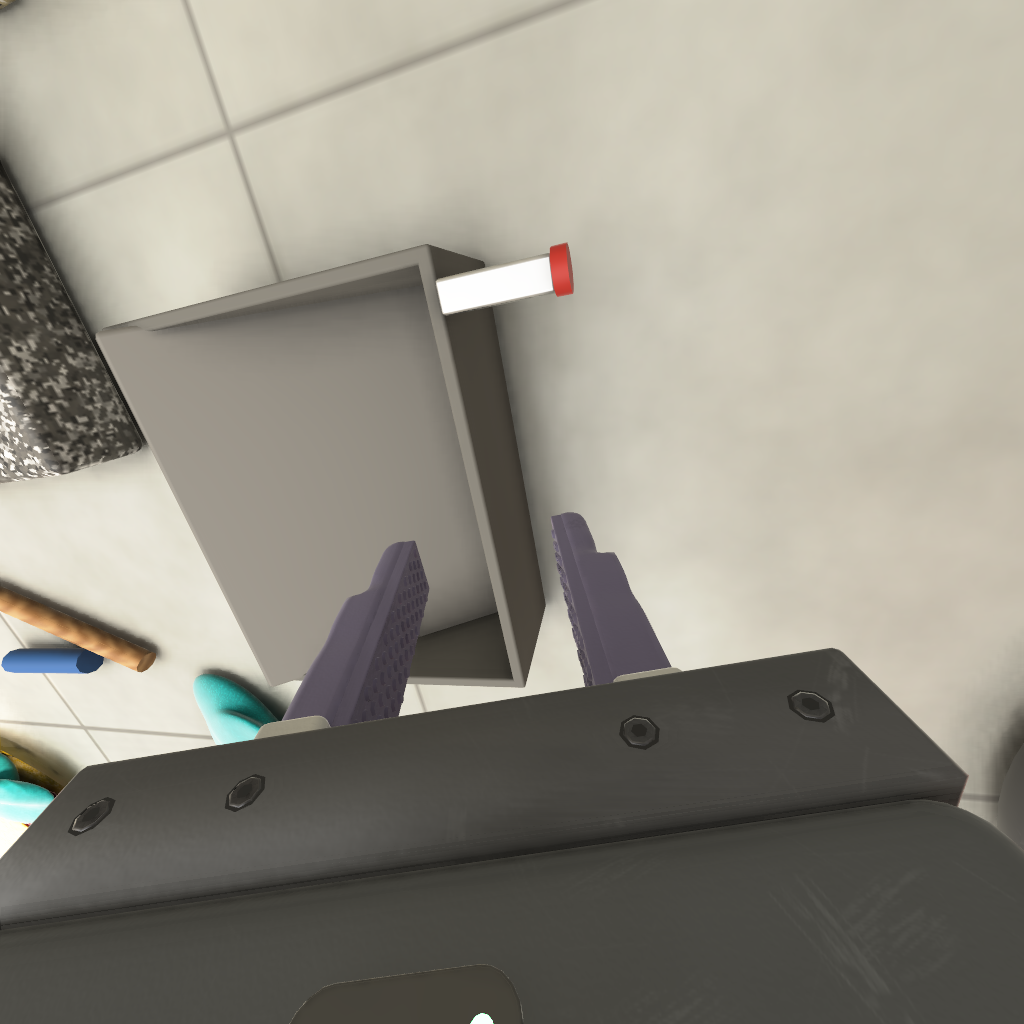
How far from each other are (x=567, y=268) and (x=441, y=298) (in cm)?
6.2

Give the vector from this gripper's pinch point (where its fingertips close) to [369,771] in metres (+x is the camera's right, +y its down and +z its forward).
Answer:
(-0.010, 0.019, -0.095)

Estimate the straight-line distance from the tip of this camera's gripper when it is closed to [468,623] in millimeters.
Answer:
254

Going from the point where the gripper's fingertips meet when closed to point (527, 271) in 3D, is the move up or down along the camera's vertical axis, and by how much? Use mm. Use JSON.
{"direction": "up", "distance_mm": 120}

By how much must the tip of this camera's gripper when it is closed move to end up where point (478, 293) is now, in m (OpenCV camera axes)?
(-0.007, -0.115, 0.055)

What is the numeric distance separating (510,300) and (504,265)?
1.4cm

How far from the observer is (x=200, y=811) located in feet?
0.183

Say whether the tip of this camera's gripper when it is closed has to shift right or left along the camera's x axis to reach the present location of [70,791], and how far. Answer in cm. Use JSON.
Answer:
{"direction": "left", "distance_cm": 5.3}

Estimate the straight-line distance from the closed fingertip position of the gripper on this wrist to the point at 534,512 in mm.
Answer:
222

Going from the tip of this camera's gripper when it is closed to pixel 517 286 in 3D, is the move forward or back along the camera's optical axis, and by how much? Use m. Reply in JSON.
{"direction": "forward", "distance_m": 0.050}

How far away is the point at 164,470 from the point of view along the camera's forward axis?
294 mm

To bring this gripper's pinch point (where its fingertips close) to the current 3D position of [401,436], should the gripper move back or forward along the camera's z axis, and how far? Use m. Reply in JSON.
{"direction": "forward", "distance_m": 0.175}

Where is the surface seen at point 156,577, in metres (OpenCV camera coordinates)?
(-0.404, 0.074, 0.510)

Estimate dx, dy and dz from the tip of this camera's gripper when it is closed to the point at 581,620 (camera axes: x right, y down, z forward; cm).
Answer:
(2.3, 0.9, -5.6)

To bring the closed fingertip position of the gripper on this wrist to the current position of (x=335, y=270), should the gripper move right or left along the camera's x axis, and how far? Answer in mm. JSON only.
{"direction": "left", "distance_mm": 82}

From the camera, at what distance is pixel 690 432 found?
0.319 metres

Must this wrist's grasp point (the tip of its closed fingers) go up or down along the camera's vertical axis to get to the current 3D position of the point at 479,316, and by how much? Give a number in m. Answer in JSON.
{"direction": "up", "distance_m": 0.137}

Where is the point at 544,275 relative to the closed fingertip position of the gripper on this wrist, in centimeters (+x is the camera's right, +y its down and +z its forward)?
(2.2, -11.8, 4.6)

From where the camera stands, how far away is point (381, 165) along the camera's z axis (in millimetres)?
292

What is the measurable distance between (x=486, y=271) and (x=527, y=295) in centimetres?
2.1
